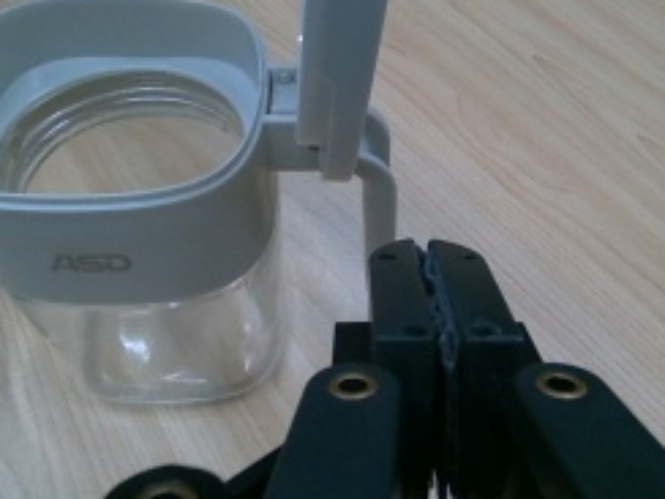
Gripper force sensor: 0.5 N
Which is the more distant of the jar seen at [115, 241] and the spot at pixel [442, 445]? The jar seen at [115, 241].
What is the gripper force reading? 0.5 N
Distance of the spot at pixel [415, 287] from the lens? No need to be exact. About 9 cm.
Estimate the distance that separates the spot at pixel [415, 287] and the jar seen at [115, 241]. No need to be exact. About 7 cm.
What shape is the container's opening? The opening inside the rim is round.
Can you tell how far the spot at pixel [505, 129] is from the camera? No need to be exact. About 29 cm.
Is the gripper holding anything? No, it's empty.
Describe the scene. A clear container with a grey top section and handle stands on a light wood-grain surface, with its lid flipped up. A black gripper with its jaws together reaches in from the bottom of the view.
